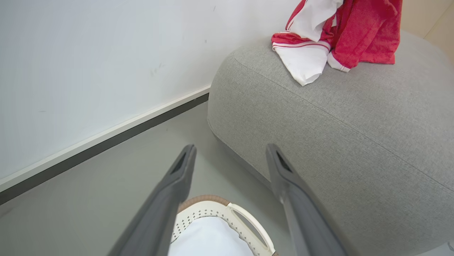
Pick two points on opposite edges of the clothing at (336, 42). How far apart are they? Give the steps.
True span ≈ 24.7 cm
Edges: (272, 42), (398, 42)
Span in pixels = 398 − 272 = 126 px
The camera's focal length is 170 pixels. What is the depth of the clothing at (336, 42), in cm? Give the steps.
Depth = focal length × true span / span in pixels = 170 × 24.7 / 126 = 33.3 cm
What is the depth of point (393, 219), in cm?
27.1
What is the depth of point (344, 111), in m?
0.296
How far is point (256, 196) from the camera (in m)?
0.521
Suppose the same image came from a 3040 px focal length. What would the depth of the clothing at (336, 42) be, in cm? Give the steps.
Depth = focal length × true span / span in pixels = 3040 × 24.7 / 126 = 595.9 cm
